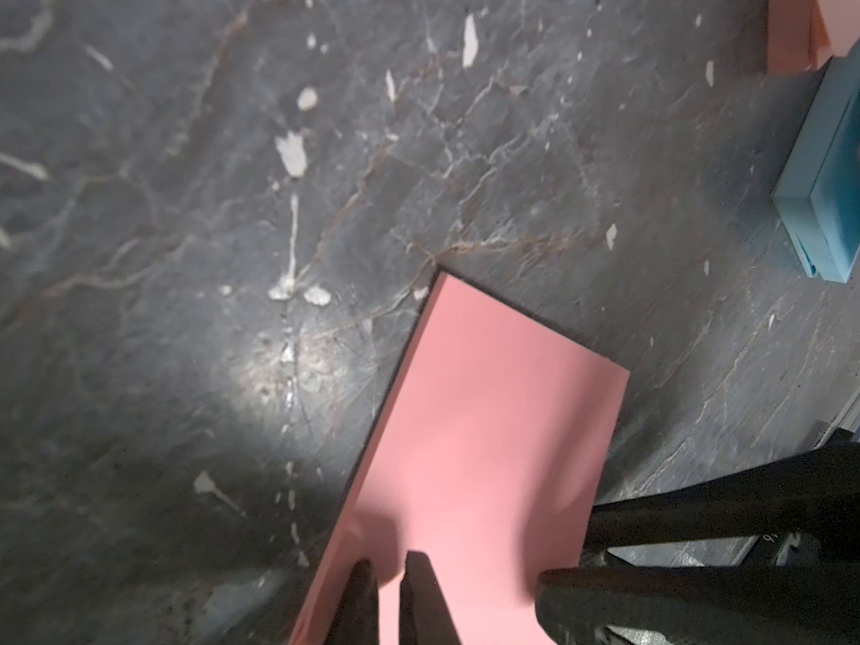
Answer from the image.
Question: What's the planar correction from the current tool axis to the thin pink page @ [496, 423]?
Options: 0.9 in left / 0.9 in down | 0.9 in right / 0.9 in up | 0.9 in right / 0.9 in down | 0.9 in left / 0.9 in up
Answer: 0.9 in right / 0.9 in up

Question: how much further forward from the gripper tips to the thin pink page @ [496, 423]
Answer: 0.8 in

